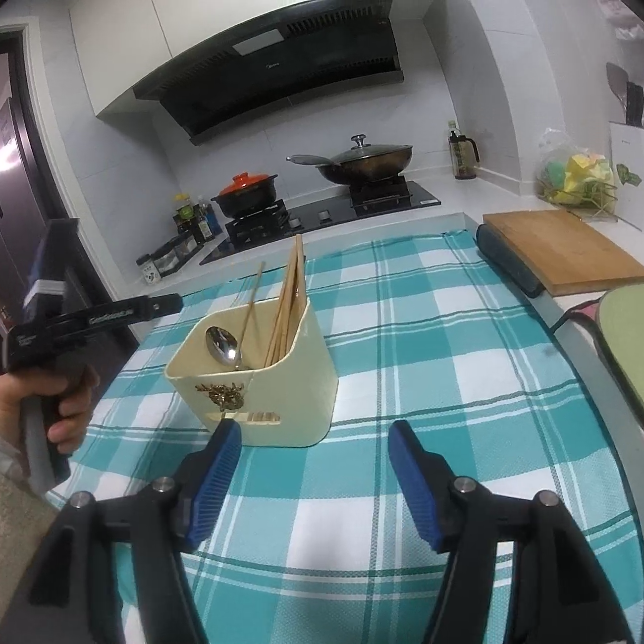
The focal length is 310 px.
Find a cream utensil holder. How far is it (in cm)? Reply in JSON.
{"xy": [289, 392], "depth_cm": 28.0}
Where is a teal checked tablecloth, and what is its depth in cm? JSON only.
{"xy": [416, 347], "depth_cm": 40.1}
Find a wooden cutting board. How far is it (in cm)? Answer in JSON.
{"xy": [560, 248], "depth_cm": 33.8}
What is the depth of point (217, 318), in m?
0.395
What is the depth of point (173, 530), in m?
0.065
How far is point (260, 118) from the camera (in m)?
0.986
